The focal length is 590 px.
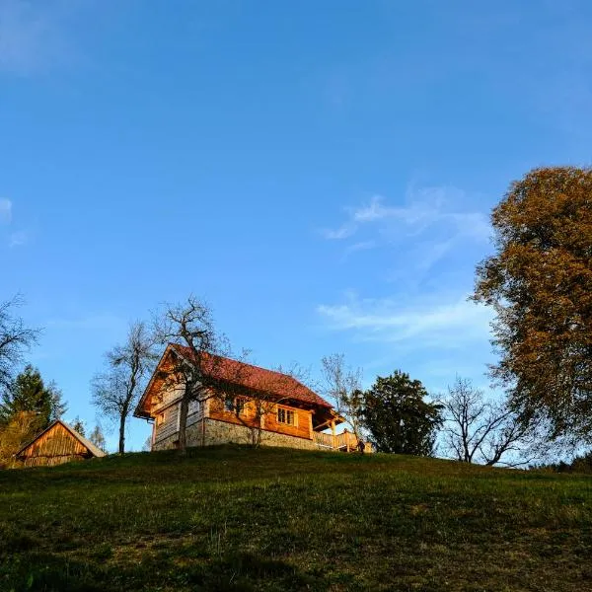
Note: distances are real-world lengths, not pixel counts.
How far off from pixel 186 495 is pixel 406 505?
6.86 meters

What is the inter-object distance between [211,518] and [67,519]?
3.85 meters

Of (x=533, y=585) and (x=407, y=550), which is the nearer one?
(x=533, y=585)

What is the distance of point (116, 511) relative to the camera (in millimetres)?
15914

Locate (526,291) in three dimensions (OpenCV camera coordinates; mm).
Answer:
(13428, -259, 34625)

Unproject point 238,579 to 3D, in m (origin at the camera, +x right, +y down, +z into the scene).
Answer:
(-0.90, 4.41, 9.23)

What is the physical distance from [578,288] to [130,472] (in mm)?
24891

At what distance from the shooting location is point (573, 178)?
35688 millimetres

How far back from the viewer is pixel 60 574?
9008 millimetres

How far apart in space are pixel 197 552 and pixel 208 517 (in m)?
3.41

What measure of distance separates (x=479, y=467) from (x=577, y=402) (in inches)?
300

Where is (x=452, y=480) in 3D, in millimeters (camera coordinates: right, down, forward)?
(5327, 6268, 20234)

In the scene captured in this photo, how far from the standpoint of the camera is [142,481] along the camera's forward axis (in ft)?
85.3

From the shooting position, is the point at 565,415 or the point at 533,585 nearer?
the point at 533,585

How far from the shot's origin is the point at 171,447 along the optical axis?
48.2m

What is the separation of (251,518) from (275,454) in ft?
84.6

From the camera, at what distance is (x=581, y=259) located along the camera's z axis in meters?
31.7

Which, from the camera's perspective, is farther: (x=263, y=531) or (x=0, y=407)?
(x=0, y=407)

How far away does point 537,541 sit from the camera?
1173 centimetres

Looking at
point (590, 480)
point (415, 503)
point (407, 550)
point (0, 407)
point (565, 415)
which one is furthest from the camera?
point (0, 407)

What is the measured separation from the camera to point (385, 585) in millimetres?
9031

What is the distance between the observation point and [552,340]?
101ft

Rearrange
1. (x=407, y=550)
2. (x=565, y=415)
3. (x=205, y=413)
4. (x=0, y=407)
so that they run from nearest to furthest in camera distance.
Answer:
1. (x=407, y=550)
2. (x=565, y=415)
3. (x=205, y=413)
4. (x=0, y=407)
